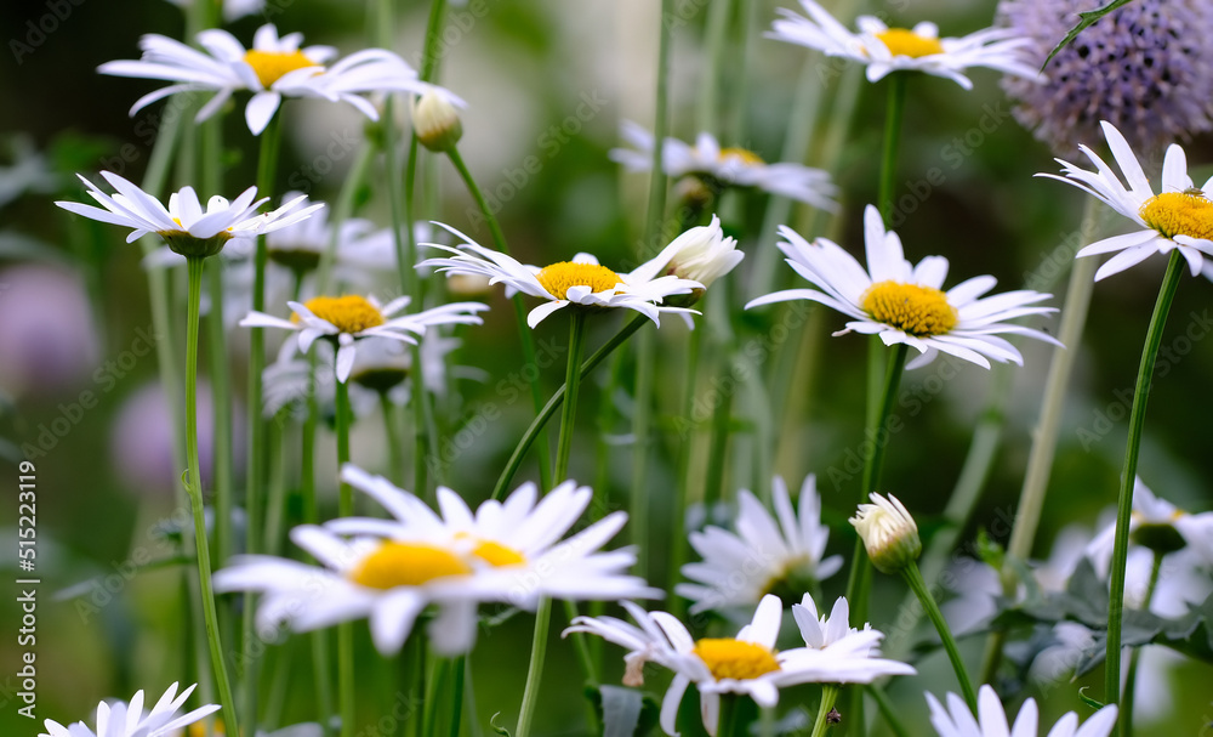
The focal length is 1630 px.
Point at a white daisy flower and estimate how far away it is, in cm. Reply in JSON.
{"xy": [437, 563], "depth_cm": 21.0}
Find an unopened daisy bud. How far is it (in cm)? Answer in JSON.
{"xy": [888, 533], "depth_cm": 27.8}
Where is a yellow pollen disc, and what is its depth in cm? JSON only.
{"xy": [406, 566], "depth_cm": 20.9}
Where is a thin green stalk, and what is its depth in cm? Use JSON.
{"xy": [1129, 478], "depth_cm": 27.2}
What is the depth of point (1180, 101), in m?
0.367
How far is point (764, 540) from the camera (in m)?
0.355
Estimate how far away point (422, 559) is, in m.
0.210
